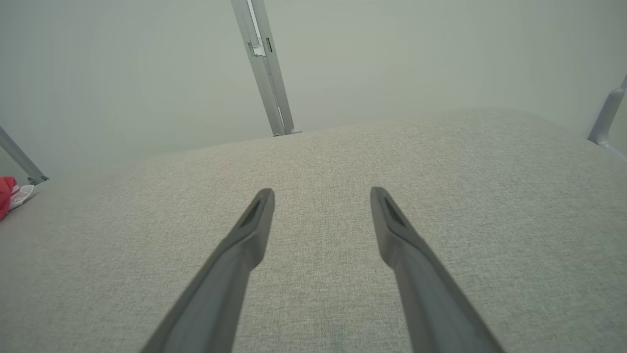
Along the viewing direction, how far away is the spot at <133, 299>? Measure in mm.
208
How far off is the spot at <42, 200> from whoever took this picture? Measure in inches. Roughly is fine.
16
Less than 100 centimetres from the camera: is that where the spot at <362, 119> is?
Yes
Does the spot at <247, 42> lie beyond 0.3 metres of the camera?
Yes
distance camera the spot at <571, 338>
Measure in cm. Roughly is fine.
14
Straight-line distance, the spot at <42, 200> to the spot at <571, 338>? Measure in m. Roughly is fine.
0.69
